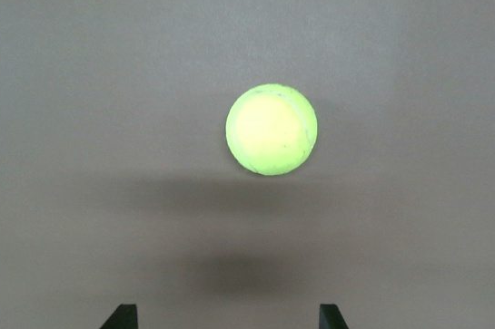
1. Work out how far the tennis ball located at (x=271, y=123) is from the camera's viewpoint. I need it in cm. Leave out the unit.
23.2
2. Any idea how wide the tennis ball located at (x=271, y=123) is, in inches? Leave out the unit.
2.5
